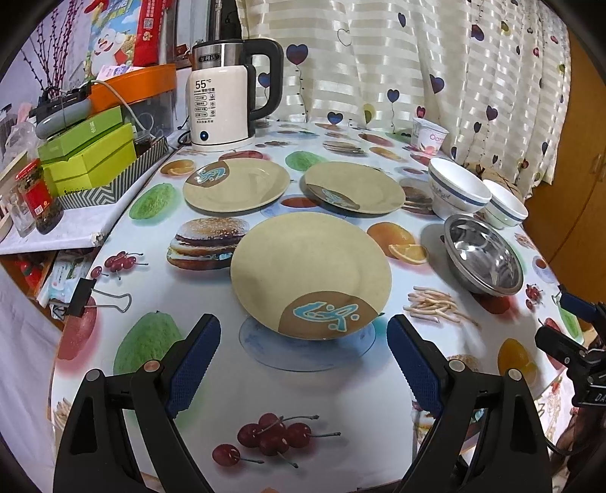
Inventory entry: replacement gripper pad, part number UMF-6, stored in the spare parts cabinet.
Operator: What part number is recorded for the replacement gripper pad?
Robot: UMF-6
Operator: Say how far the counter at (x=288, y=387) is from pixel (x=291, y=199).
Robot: 23.1 cm
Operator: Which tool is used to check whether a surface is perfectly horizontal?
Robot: A spirit level
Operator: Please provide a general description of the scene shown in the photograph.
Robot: The photograph shows a table with a food-patterned covering, on which plates, bowls and an electric kettle have been placed. Boxes and jars stand to the left, and a patterned curtain hangs behind the table. Black gripper fingers are visible in the foreground.
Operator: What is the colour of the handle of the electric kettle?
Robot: The handle of the kettle is black.
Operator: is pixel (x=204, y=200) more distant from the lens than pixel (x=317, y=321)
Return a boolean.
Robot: true
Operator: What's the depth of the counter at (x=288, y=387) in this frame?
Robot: 14.7 cm
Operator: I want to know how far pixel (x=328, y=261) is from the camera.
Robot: 22.7 cm
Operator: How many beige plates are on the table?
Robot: Three plates
